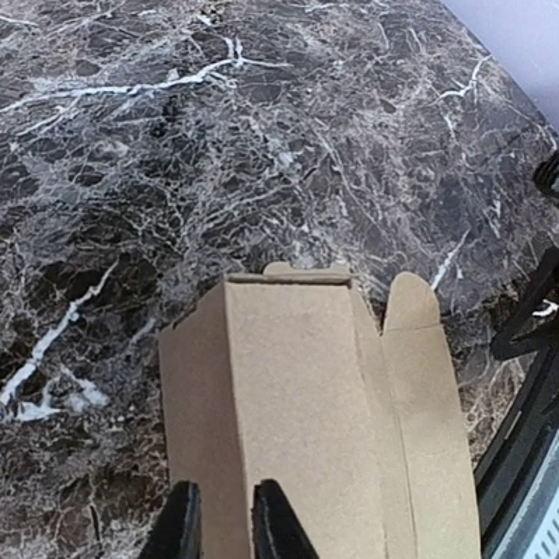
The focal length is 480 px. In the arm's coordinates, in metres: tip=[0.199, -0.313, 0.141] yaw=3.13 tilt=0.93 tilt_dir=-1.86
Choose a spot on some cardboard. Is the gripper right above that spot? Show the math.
Cardboard: at (282, 391)
Where the gripper would land: (233, 500)
Gap right in the image: about 0.031 m
Gap up in the image: about 0.032 m
Image right, in the arm's axes = (cos(yaw), sin(yaw)) = (cos(3.13), sin(3.13)) = (-1.000, 0.012)
Image up, in the arm's axes = (-sin(yaw), cos(yaw)) = (-0.012, -1.000)
Move = gap right * image right + gap up * image up = 0.031 * (-1.000, 0.012) + 0.032 * (-0.012, -1.000) = (-0.031, -0.032) m
Goal = tip + move = (0.199, -0.313) + (-0.031, -0.032) = (0.168, -0.345) m
Distance to move = sqrt((-0.031)^2 + (-0.032)^2) = 0.045 m
Lined up (within 0.02 m)? 0.045 >= 0.02, so no
